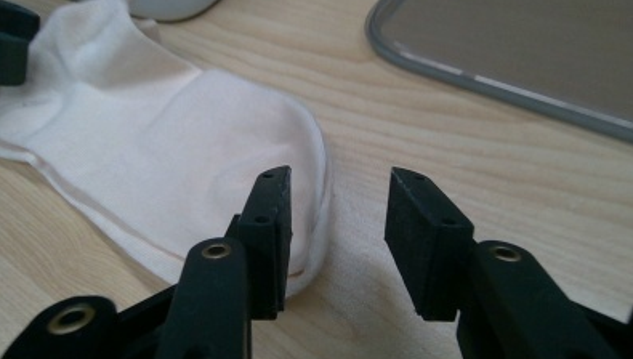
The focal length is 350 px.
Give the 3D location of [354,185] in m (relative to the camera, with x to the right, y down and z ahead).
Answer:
(0.015, 0.002, 0.138)

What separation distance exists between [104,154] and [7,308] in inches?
2.61

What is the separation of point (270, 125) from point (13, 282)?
113mm

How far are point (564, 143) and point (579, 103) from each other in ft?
0.079

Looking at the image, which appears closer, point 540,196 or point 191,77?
point 540,196

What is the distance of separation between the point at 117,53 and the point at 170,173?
2.78 inches

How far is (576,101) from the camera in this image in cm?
15.4

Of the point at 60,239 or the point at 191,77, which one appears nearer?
the point at 60,239

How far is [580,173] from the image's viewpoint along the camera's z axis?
0.135 metres

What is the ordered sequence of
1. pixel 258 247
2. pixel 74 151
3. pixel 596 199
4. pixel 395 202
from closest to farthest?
pixel 258 247 < pixel 395 202 < pixel 596 199 < pixel 74 151

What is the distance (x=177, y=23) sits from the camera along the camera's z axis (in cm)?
21.4

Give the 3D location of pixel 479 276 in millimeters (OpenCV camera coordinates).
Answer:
(31, 18, 66)

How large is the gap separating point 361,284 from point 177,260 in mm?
61

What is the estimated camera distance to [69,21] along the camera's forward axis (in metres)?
0.161

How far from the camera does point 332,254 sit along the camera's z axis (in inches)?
4.78

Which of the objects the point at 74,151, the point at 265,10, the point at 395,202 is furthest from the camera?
the point at 265,10

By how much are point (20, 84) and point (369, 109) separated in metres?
0.166

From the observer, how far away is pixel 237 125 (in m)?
0.146

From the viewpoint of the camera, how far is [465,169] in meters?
0.140

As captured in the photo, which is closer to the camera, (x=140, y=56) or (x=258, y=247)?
(x=258, y=247)

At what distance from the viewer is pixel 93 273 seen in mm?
127

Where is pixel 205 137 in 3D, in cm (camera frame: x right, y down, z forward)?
(-4.6, -1.8, 14.5)

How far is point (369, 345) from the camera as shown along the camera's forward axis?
107 mm
